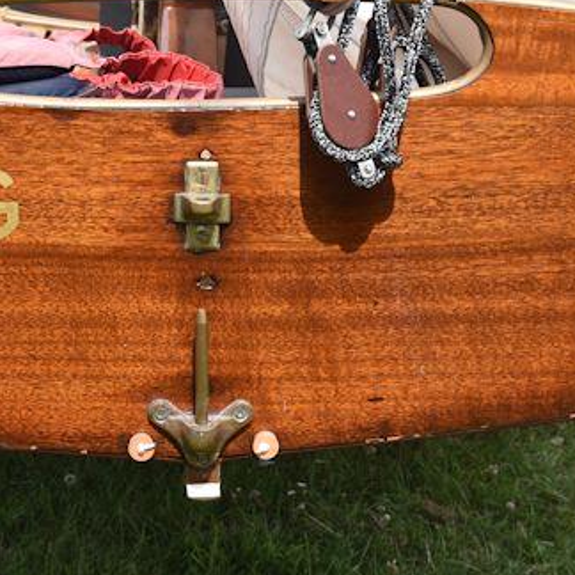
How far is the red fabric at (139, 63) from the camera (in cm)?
230.5
